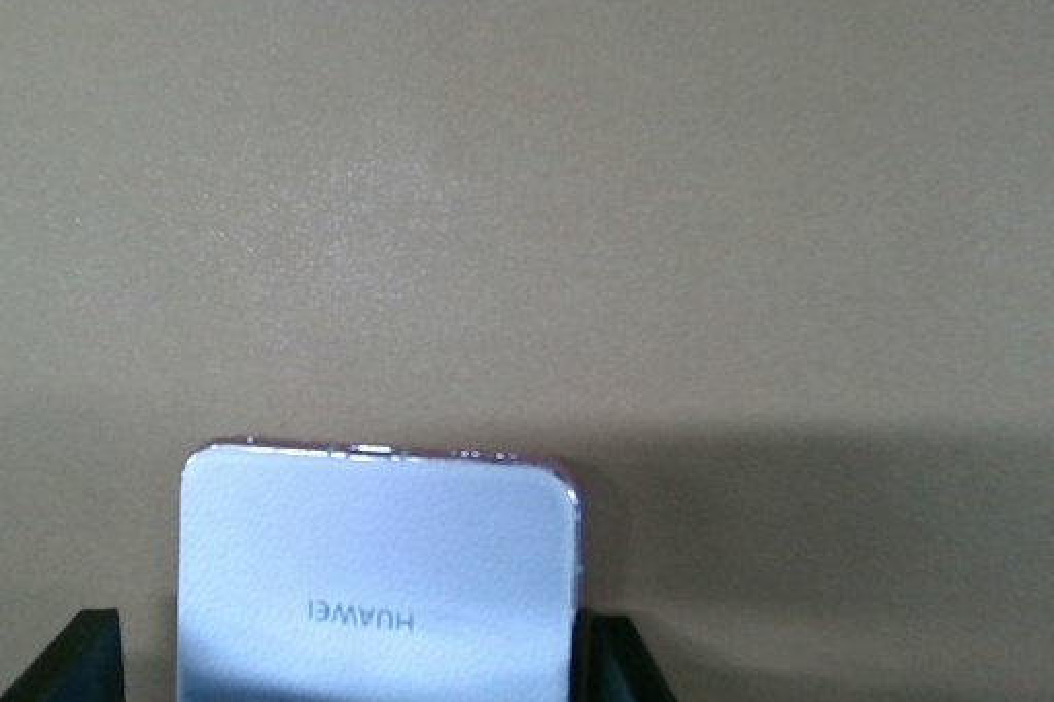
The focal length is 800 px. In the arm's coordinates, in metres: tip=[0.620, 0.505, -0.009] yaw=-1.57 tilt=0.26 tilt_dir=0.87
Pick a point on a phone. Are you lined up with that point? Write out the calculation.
Phone: at (373, 661)
Where the gripper would land: (364, 634)
Gap right in the image ≈ 0.008 m
Gap up in the image ≈ 0.002 m
Image right, in the arm's axes = (cos(yaw), sin(yaw)) = (cos(-1.57), sin(-1.57)) = (0.001, -1.000)
Image up, in the arm's axes = (-sin(yaw), cos(yaw)) = (1.000, 0.001)
Move = gap right × image right + gap up × image up = 0.008 × (0.001, -1.000) + 0.002 × (1.000, 0.001) = (0.002, -0.008) m
Target = tip + move = (0.620, 0.505) + (0.002, -0.008) = (0.622, 0.497) m
Distance to move = √(0.002² + (-0.008)²) = 0.008 m
Lined up (within 0.02 m)? 0.008 < 0.02, so yes
